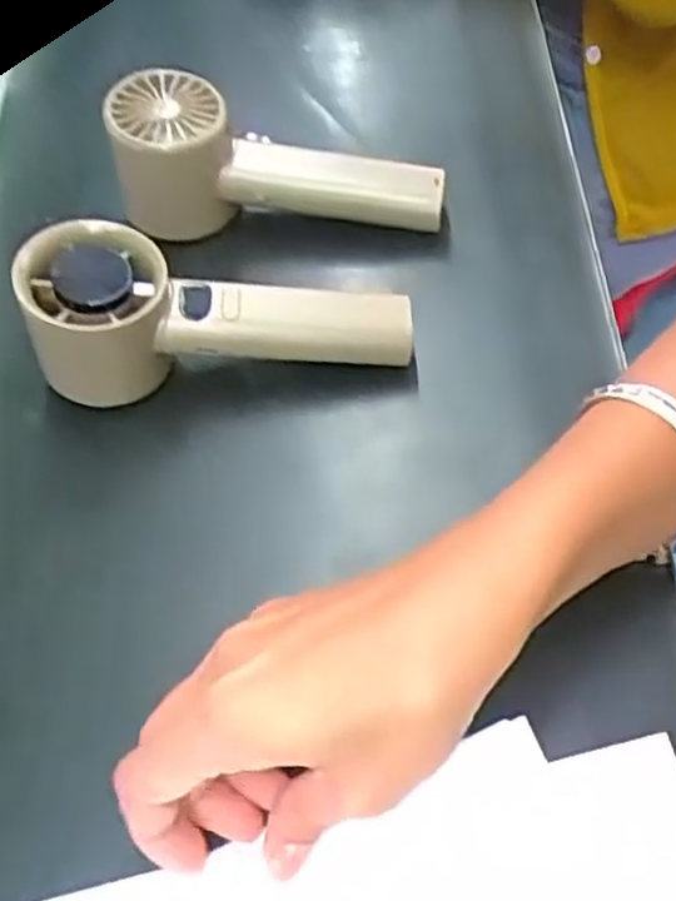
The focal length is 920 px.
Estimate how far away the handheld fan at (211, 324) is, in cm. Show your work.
Opposite edges: (35, 351), (409, 298)
Real size ≈ 16.4 cm
Size in the image = √((409 − 35)² + (351 − 298)²) = 378 px
Distance = focal length × real size / size in the image = 920 × 16.4 / 378 = 39.9 cm
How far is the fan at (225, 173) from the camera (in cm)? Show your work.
Opposite edges: (117, 173), (445, 173)
Real size ≈ 16.3 cm
Size in the image = 445 − 117 = 328 px
Distance = focal length × real size / size in the image = 920 × 16.3 / 328 = 45.7 cm
